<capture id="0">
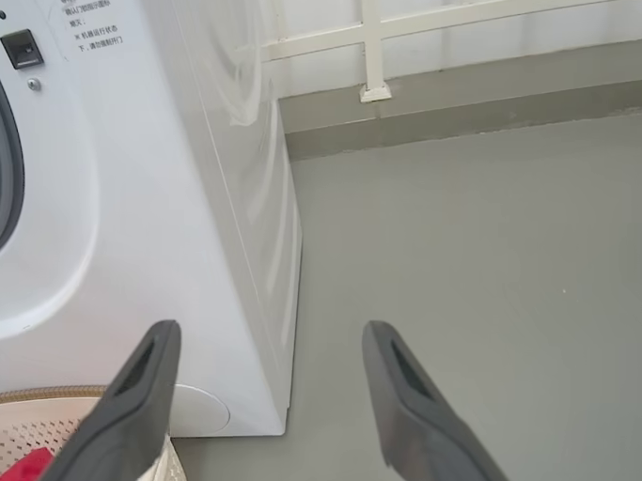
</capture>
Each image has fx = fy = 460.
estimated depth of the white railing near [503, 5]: 1.176 metres
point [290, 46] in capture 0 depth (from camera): 1.189 metres
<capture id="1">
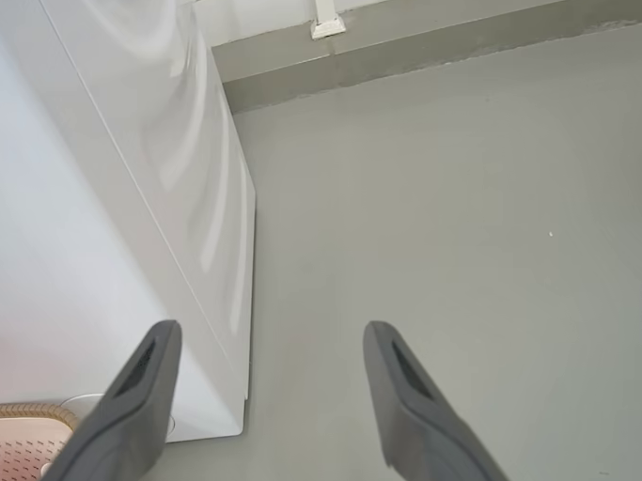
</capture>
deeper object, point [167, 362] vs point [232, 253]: point [232, 253]
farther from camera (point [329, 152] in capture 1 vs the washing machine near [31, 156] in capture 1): point [329, 152] in capture 1
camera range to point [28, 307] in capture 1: 0.295 metres
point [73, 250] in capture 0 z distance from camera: 0.379 metres
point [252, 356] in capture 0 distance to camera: 0.439 metres
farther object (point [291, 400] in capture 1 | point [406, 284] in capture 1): point [406, 284] in capture 1
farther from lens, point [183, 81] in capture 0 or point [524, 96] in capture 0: point [524, 96] in capture 0
